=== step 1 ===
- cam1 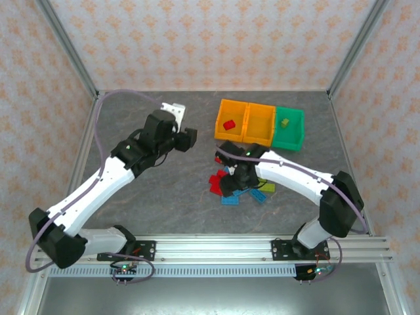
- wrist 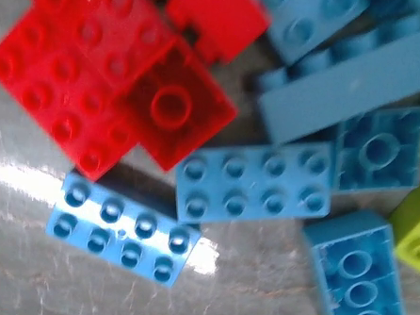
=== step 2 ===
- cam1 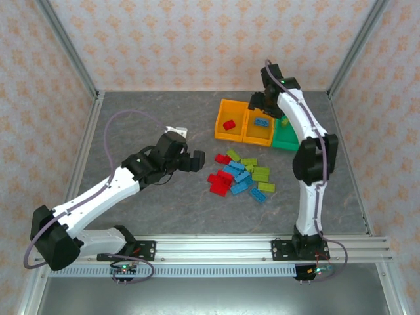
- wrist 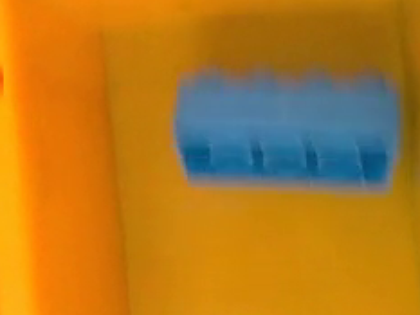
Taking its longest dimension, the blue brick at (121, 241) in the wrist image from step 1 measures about 6.2 cm.
